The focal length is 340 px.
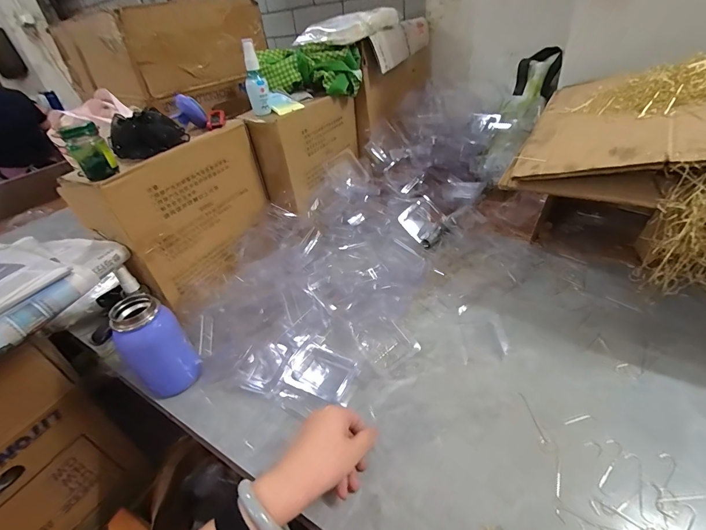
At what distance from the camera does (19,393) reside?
19.66 inches

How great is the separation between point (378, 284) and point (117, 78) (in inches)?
30.27

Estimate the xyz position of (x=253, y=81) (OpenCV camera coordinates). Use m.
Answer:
(-0.180, -0.332, 0.624)

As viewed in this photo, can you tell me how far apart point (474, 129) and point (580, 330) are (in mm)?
558

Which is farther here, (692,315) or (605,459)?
(692,315)

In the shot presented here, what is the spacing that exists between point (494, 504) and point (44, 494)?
0.681m

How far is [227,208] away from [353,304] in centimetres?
30.4

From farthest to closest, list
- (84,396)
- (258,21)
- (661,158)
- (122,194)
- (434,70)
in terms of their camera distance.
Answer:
(434,70) → (258,21) → (84,396) → (122,194) → (661,158)

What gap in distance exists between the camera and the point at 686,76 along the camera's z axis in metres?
0.500

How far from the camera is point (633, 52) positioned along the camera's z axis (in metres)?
0.766

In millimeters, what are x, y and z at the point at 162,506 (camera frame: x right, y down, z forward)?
(-354, 449, 639)

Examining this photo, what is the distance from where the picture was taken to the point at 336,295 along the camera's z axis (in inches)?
24.03

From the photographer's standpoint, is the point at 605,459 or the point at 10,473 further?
the point at 10,473

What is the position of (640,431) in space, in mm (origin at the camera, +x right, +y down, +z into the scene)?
(321, 187, 385)

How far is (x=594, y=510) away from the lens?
0.333m

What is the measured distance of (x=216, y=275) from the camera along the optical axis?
2.138ft

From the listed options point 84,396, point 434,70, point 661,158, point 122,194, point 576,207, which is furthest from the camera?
point 434,70

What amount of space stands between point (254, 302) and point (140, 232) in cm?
20.2

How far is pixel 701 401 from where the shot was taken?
1.336 ft

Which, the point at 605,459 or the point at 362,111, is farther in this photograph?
the point at 362,111

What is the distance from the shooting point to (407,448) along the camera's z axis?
39.4 centimetres

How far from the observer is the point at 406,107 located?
0.866 meters

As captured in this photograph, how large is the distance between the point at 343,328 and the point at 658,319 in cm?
46.6
